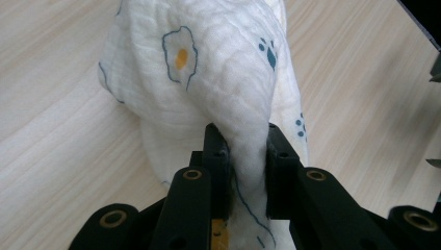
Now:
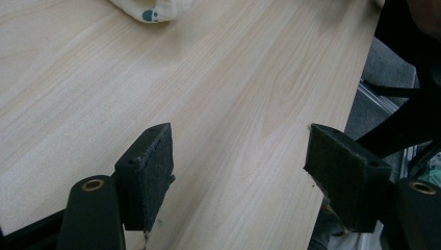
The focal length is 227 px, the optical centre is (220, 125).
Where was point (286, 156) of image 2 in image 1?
out of view
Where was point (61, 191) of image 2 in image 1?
out of view
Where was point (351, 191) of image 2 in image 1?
on the gripper
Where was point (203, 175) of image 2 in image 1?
out of view
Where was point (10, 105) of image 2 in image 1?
out of view
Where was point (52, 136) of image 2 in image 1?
out of view
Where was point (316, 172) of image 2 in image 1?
on the gripper
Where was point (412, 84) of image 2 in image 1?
out of view
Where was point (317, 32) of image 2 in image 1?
[391, 180]
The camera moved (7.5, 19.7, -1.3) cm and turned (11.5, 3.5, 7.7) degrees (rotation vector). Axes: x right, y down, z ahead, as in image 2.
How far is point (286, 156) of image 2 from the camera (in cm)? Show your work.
Same point in image 1: out of view, so can't triangulate
Depth by eye ≈ 19.0 cm
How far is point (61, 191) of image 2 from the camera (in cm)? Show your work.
Same point in image 1: out of view, so can't triangulate
Depth by eye ≈ 13.0 cm
